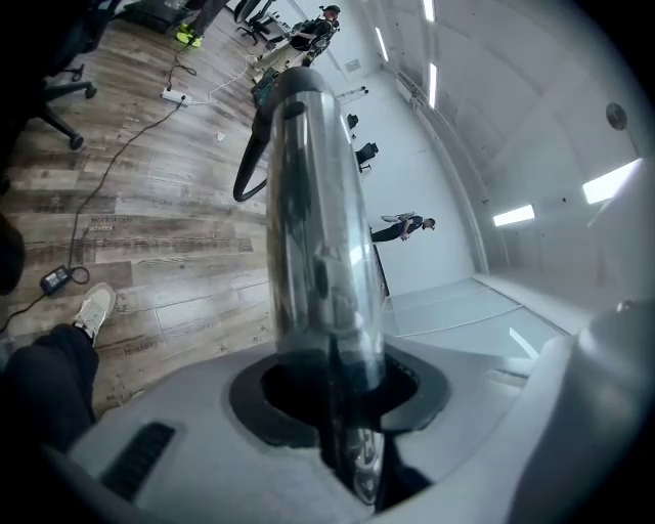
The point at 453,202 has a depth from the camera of 3395mm.
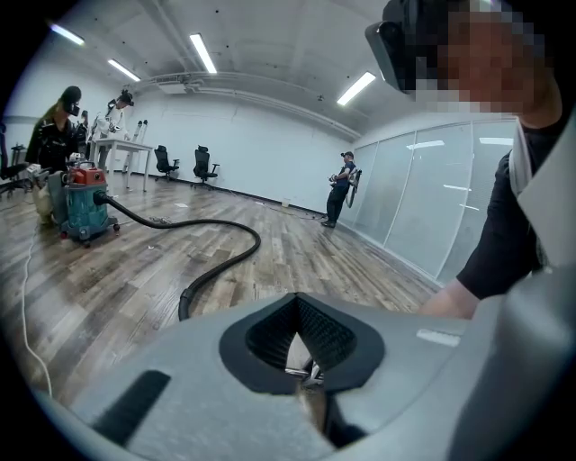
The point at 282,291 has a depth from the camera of 663mm.
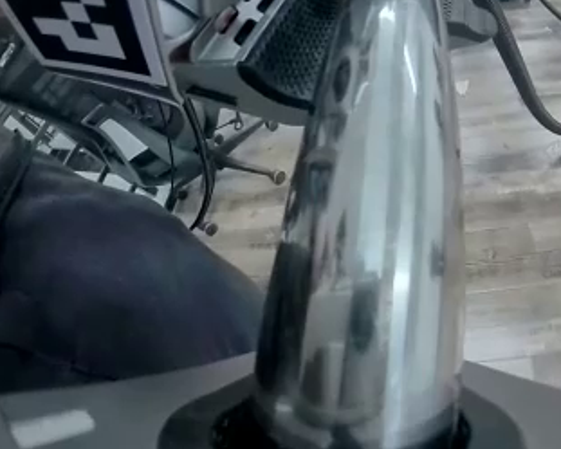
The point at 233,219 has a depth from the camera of 1265mm.
